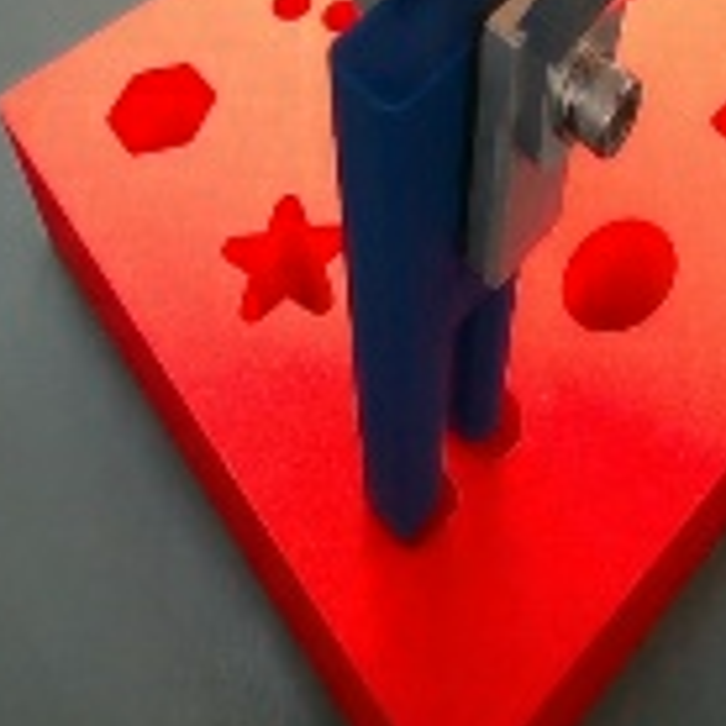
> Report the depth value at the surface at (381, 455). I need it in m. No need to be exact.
0.17 m
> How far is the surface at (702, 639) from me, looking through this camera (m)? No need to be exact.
0.23 m
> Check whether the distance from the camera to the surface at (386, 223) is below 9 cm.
nope
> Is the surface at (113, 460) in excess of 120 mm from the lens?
yep
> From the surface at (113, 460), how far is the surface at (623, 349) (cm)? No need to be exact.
16 cm
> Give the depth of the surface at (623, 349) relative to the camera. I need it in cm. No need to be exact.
21 cm
